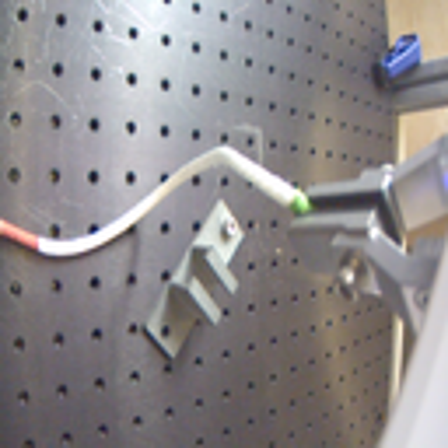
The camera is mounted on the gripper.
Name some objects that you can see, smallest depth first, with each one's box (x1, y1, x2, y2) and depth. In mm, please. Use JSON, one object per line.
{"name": "gray metal bracket", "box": [147, 200, 245, 357], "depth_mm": 239}
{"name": "blue clip", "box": [374, 35, 420, 88], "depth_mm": 390}

